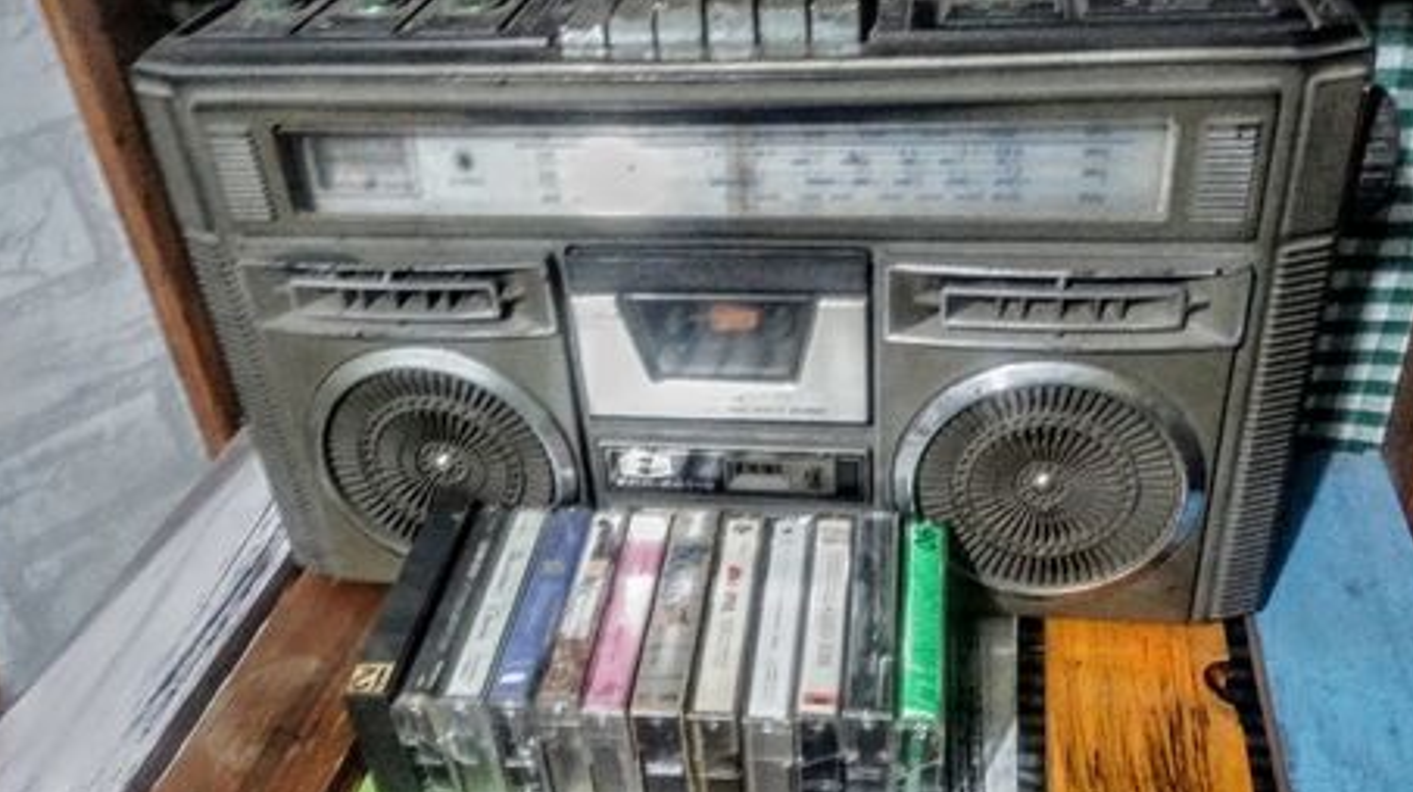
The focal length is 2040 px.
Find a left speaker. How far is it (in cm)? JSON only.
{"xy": [400, 391], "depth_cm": 78.2}
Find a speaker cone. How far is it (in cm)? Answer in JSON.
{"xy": [1052, 475], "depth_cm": 76.2}
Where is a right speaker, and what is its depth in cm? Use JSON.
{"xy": [1099, 419], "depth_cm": 74.3}
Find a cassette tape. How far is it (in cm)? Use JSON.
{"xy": [672, 678], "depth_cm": 70.7}
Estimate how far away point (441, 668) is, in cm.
72.2
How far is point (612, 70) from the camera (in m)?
0.701
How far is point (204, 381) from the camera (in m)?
0.974
